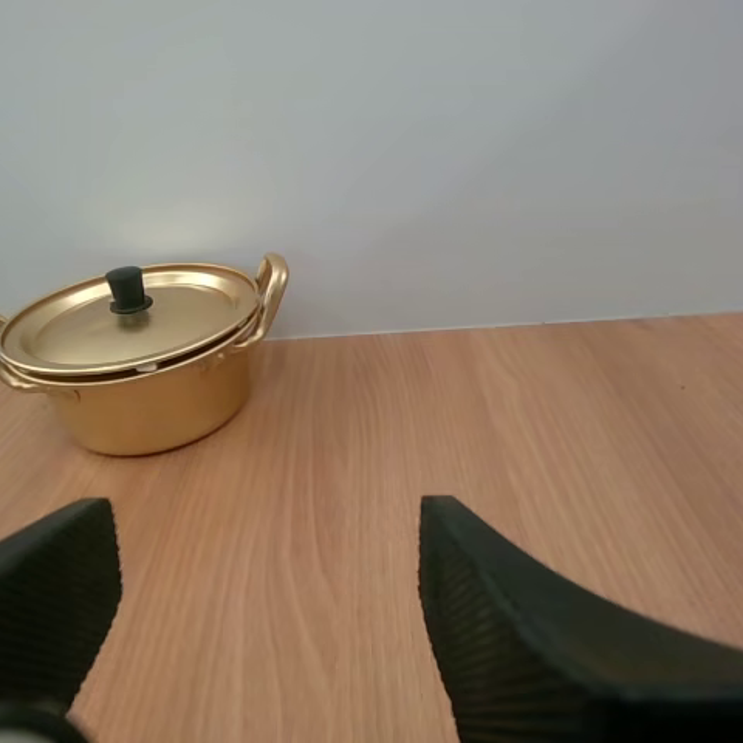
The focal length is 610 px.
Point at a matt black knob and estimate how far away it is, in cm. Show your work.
Position in the image: (123, 287)
Edges: (125, 266), (132, 314)
Span in the image = √((132 - 125)² + (314 - 266)²) = 49 px
Real span ≈ 3.1 cm
Distance = focal length × real span / span in the image = 610 × 3.1 / 49 = 38.6 cm
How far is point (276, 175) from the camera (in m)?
0.442
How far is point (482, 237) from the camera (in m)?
0.456
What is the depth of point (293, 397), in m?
0.430
